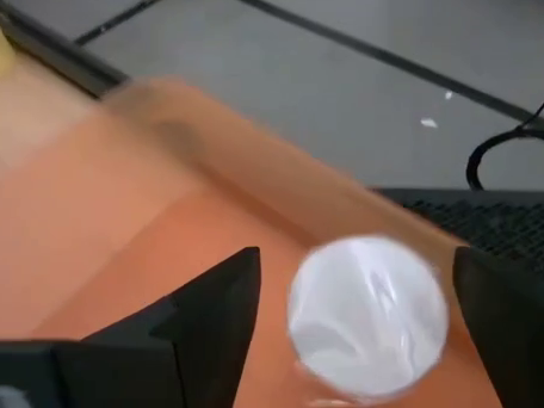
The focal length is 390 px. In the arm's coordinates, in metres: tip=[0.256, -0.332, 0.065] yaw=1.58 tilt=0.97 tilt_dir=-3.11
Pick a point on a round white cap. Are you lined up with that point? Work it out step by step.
Round white cap: at (368, 319)
Going straight down, the gripper lands at: (355, 266)
Gap right in the image ≈ 0.002 m
Gap up in the image ≈ -0.015 m
Image right, in the arm's axes = (cos(yaw), sin(yaw)) = (cos(1.58), sin(1.58)) = (-0.009, 1.000)
Image up, in the arm's axes = (-sin(yaw), cos(yaw)) = (-1.000, -0.009)
Move = gap right * image right + gap up * image up = 0.002 * (-0.009, 1.000) + (-0.015) * (-1.000, -0.009) = (0.015, 0.002) m
Goal = tip + move = (0.256, -0.332) + (0.015, 0.002) = (0.271, -0.330) m
Distance to move = sqrt(0.015^2 + 0.002^2) = 0.015 m
Lined up (within 0.02 m)? 0.015 < 0.02, so yes
